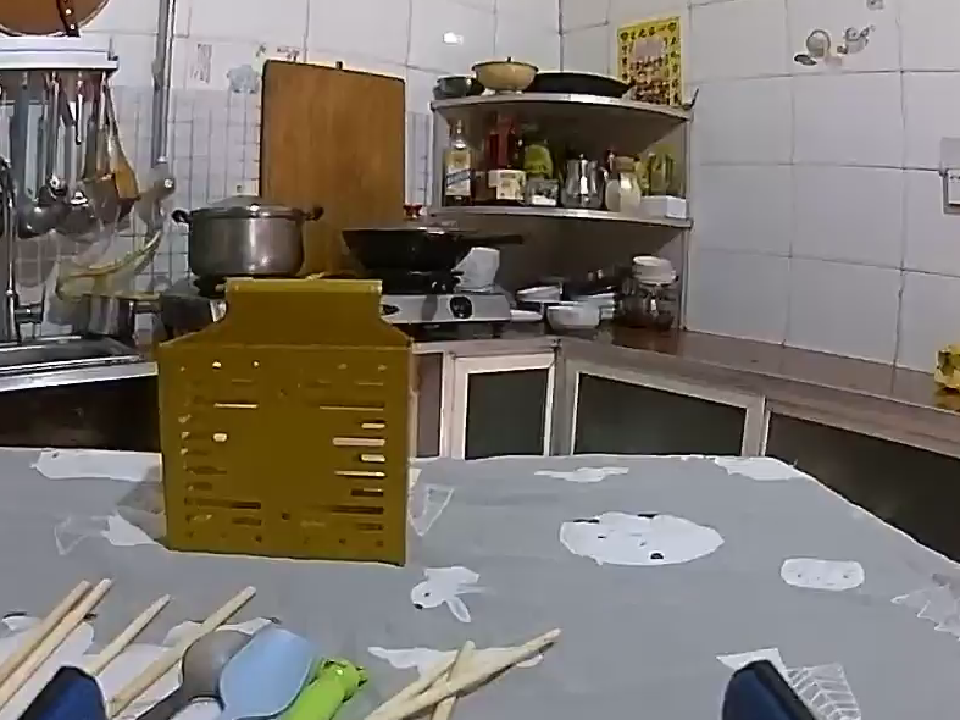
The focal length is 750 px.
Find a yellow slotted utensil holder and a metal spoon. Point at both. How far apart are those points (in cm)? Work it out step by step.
Yellow slotted utensil holder: at (286, 453), depth: about 44.2 cm
Metal spoon: at (212, 660), depth: about 30.6 cm
Gap in the image plane: about 8.9 cm
Depth gap = 44.2 - 30.6 = 13.6 cm
Straight-line distance = sqrt(gap in the image plane^2 + depth gap^2) = sqrt(8.9^2 + 13.6^2) = 16.3 cm
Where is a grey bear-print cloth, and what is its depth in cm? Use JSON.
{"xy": [651, 624], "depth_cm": 37.4}
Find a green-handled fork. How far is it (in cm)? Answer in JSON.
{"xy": [316, 703], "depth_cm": 29.2}
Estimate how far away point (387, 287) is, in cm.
169.1
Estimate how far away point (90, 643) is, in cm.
33.5
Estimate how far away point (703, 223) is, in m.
1.968
